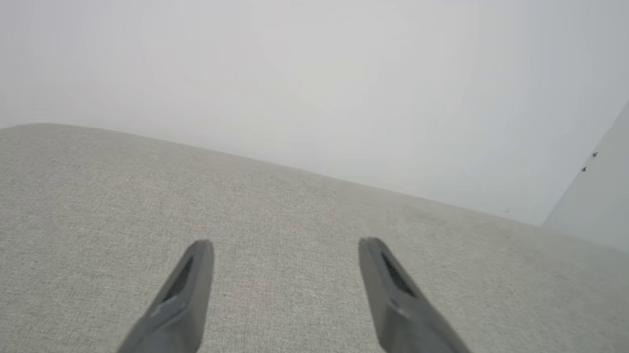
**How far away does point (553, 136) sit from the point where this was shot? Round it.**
77 cm

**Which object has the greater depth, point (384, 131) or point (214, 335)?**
point (384, 131)

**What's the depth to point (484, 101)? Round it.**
72 cm

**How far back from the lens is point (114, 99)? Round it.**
63 cm

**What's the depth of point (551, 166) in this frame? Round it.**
80 cm

